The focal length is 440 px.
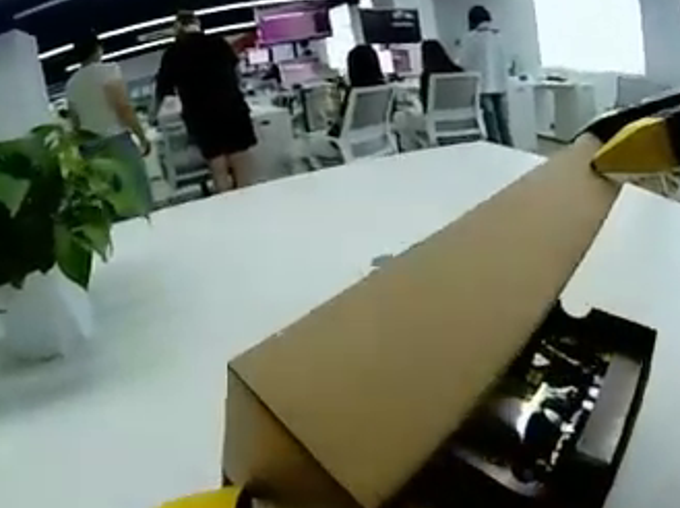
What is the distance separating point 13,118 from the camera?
4.041 meters

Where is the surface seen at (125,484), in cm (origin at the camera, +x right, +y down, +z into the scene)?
(-18.0, 19.4, 30.0)

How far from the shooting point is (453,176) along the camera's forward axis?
38.61 inches

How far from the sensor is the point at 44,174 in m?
0.402

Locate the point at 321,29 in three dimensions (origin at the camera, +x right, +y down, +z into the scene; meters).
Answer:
(-0.112, -1.880, 3.322)

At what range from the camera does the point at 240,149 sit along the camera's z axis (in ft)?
9.300

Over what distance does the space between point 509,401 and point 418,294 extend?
0.693 ft

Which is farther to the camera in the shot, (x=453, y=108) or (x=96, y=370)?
(x=453, y=108)

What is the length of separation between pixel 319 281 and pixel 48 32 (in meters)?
6.462

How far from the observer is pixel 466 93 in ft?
10.423

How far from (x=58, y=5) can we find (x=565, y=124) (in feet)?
20.091

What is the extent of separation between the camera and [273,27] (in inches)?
123.84

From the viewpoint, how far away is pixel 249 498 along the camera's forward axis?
0.099 meters

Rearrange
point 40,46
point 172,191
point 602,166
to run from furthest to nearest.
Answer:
1. point 40,46
2. point 172,191
3. point 602,166

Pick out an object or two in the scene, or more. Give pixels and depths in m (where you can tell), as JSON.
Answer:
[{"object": "potted green plant", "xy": [19, 215]}, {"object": "brown cardboard shoe box", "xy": [424, 341], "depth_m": 0.095}]

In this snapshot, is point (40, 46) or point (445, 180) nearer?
point (445, 180)

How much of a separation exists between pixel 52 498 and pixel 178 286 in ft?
1.285

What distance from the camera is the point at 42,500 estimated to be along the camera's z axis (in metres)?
0.275
